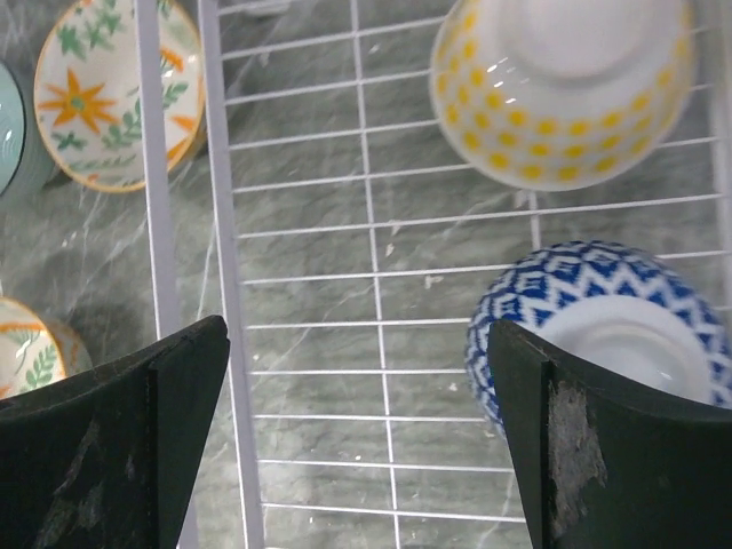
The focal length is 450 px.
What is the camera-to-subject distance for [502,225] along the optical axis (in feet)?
0.897

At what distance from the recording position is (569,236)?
0.870ft

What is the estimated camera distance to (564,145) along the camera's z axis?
0.636 ft

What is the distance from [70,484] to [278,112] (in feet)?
0.895

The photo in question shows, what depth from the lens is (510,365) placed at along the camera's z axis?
125 millimetres

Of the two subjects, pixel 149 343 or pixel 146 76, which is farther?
pixel 149 343

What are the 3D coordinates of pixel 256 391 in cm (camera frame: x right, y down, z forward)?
(-8.1, 8.3, 31.0)

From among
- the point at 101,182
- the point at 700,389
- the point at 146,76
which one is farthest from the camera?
the point at 101,182

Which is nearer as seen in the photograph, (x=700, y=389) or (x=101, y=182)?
(x=700, y=389)

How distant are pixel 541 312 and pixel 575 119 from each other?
0.265 feet

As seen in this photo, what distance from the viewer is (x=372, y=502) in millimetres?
294

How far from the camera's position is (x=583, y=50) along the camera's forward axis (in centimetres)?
17.1

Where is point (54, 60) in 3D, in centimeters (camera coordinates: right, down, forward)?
(-20.2, -13.3, 28.1)

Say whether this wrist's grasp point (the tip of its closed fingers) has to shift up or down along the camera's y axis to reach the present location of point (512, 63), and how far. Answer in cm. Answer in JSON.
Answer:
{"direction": "up", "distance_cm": 10.1}

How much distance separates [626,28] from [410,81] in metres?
0.140

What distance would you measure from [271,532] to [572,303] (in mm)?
260

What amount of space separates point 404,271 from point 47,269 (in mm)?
280

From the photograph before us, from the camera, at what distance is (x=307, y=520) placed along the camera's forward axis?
0.304 metres

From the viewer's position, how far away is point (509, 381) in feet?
0.410

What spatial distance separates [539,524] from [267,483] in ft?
0.822

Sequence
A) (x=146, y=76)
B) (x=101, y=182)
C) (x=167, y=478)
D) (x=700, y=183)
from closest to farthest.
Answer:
(x=167, y=478)
(x=146, y=76)
(x=700, y=183)
(x=101, y=182)

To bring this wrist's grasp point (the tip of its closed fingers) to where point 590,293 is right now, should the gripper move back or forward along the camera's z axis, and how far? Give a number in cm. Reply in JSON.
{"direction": "forward", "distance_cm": 3.0}

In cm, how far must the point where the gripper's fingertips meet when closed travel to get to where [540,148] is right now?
11.6

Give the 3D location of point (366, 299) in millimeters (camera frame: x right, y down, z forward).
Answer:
(-5, 18, 292)

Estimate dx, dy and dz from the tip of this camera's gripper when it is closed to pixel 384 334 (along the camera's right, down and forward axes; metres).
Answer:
(0.010, 0.024, 0.141)

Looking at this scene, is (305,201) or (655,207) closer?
(655,207)

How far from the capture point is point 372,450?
0.293 metres
